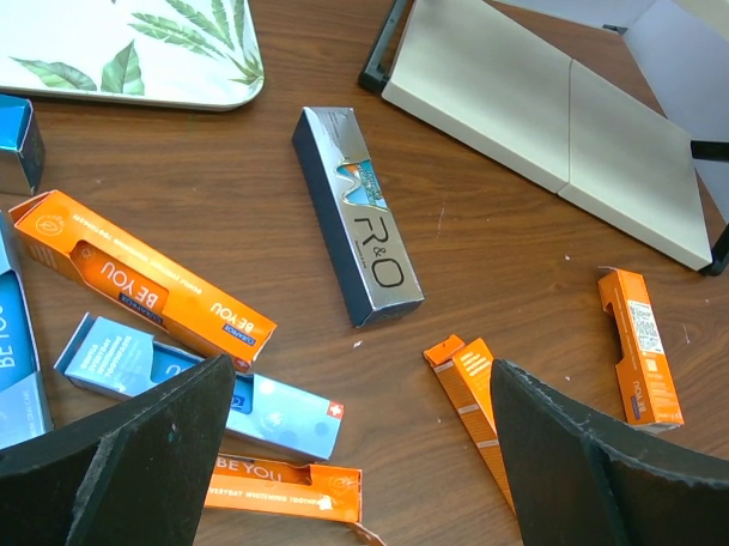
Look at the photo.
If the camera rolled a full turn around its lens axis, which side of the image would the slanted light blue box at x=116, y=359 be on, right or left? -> Left
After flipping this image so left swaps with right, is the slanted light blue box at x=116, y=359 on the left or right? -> Right
